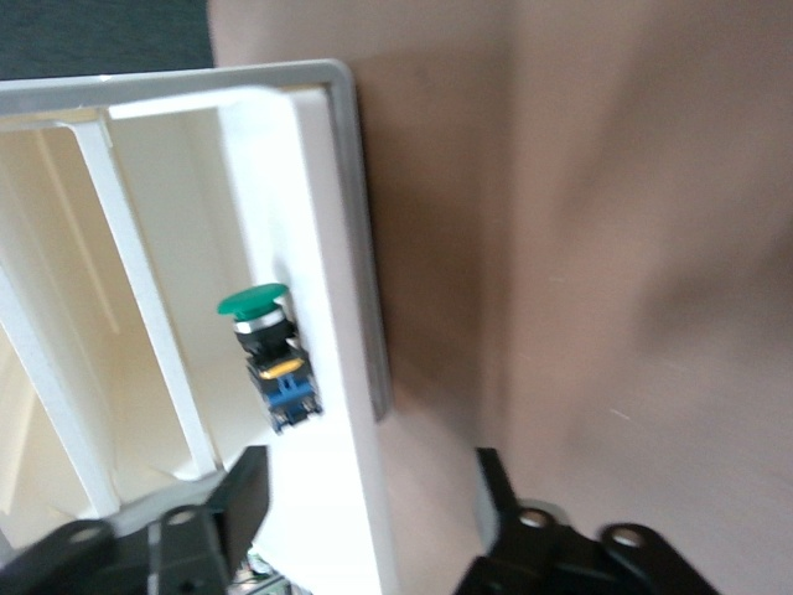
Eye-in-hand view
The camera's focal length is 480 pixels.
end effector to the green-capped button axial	107 mm
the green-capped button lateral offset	Left: 71 mm
